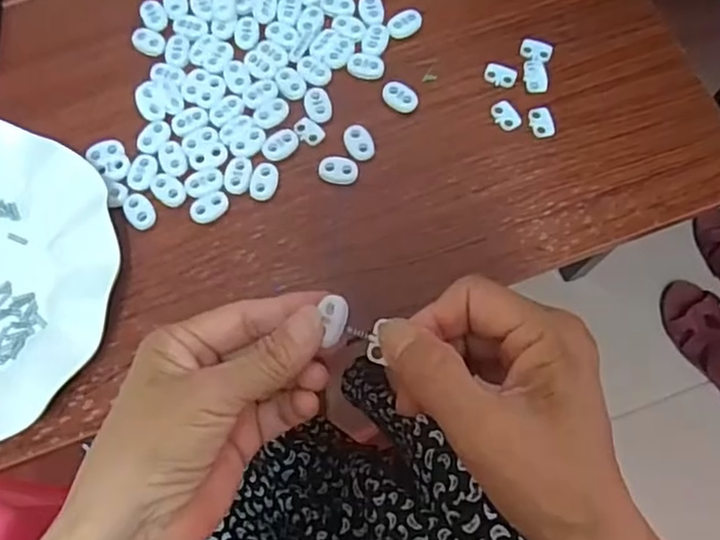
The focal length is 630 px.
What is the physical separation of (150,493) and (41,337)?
14.9cm

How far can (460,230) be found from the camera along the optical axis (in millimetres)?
370

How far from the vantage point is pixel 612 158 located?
1.227 ft

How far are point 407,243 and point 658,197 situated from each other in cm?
14.6

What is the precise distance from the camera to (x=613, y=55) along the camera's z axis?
1.285ft

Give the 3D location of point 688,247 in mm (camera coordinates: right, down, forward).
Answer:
(459, -32, 894)

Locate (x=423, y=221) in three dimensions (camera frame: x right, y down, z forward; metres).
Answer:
(0.037, -0.028, 0.372)

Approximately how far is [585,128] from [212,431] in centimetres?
27.5

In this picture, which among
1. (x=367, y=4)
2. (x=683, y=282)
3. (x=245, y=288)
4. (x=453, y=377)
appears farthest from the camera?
(x=683, y=282)

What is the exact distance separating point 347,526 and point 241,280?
0.24m

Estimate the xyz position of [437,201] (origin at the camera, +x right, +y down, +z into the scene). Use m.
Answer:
(0.045, -0.040, 0.374)

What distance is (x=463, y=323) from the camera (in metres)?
0.26

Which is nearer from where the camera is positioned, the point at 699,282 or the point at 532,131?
the point at 532,131

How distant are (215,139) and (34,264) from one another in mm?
125

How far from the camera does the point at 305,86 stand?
38.7 centimetres

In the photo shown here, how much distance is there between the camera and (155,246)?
0.36 m

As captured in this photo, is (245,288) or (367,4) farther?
(367,4)

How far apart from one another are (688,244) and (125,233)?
0.80 meters

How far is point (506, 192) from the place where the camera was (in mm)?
370

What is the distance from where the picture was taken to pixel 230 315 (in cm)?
28.7

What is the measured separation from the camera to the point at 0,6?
1.365ft

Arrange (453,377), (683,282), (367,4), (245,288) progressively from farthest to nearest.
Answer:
(683,282) → (367,4) → (245,288) → (453,377)

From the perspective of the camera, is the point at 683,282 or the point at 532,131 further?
the point at 683,282
